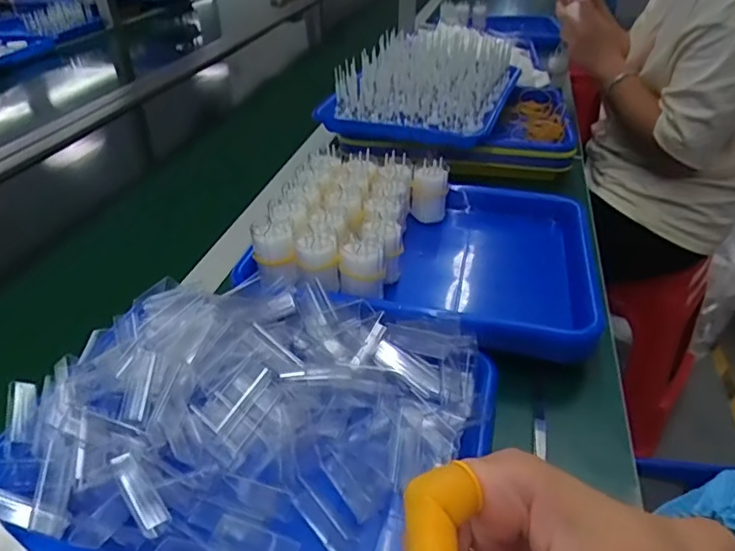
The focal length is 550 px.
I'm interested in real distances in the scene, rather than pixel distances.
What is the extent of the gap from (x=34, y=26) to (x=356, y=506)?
6.275ft

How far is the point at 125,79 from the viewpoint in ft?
6.65

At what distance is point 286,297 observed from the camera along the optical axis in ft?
1.53

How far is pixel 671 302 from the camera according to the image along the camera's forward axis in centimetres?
113.6

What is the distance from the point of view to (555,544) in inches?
7.68

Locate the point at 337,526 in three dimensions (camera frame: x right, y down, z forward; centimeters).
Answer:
(-1.9, 16.2, 35.2)

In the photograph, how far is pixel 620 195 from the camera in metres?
1.09

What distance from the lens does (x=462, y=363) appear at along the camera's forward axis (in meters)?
0.46

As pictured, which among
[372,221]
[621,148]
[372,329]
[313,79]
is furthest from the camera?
[313,79]

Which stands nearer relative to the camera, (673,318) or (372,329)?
(372,329)

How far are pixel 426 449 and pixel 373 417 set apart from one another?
0.04 m

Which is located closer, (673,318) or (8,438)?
(8,438)

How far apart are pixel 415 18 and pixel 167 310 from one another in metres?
1.52

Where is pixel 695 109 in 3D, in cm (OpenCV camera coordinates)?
(53.4, -27.0, 88.8)

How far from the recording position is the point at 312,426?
400mm

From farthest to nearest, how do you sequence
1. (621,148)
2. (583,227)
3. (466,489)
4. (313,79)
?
(313,79) → (621,148) → (583,227) → (466,489)

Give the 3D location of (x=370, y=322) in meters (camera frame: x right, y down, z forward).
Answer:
(0.002, 0.039, 0.456)

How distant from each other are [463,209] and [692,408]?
3.675 ft

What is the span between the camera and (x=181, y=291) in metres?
0.47

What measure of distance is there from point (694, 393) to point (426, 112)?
3.569 feet

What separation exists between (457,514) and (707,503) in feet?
0.53

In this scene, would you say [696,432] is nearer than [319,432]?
No

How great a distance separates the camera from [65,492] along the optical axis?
0.36m
